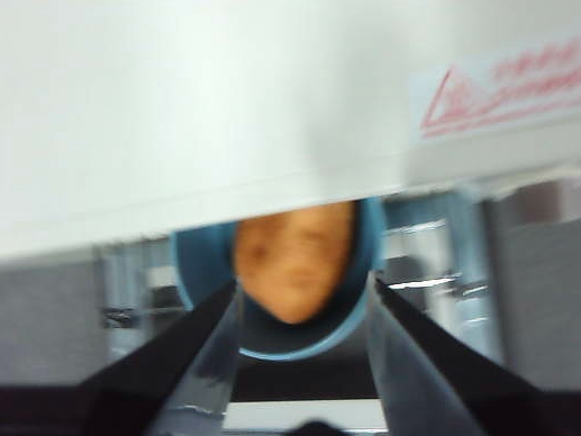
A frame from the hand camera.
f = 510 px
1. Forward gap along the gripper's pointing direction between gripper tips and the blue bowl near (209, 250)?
Still 146 millimetres.
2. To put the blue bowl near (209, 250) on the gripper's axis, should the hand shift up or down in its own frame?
It's down.
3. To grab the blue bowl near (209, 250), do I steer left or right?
From what I can see, left.
